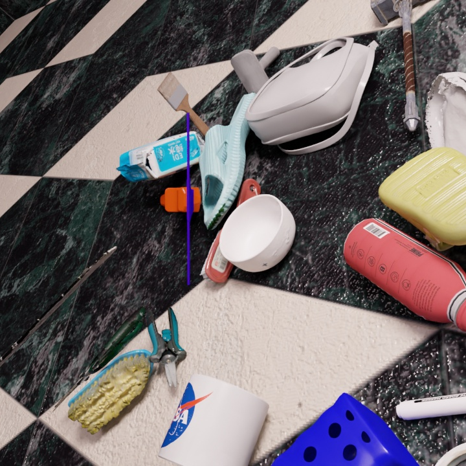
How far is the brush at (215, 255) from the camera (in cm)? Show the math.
Edges: (253, 179), (212, 280)
Physical span across the view ≈ 15.8 cm
Apparent span = sqrt((253 - 212)^2 + (280 - 179)^2) = 109 px
Focal length ≈ 590 px
Depth = focal length * physical span / apparent span = 590 * 15.8 / 109 = 85.5 cm
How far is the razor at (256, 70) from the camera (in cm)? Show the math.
Edges: (232, 57), (277, 57)
Physical span across the view ≈ 7.9 cm
Apparent span = 277 - 232 = 45 px
Depth = focal length * physical span / apparent span = 590 * 7.9 / 45 = 103.6 cm
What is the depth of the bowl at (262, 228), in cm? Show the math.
Edges: (258, 194), (258, 272)
Physical span across the view ≈ 10.3 cm
Apparent span = 272 - 194 = 78 px
Depth = focal length * physical span / apparent span = 590 * 10.3 / 78 = 77.9 cm
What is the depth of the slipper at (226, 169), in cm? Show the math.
Edges: (253, 93), (208, 229)
Physical span across the view ≈ 22.1 cm
Apparent span = sqrt((253 - 208)^2 + (229 - 93)^2) = 143 px
Depth = focal length * physical span / apparent span = 590 * 22.1 / 143 = 91.2 cm
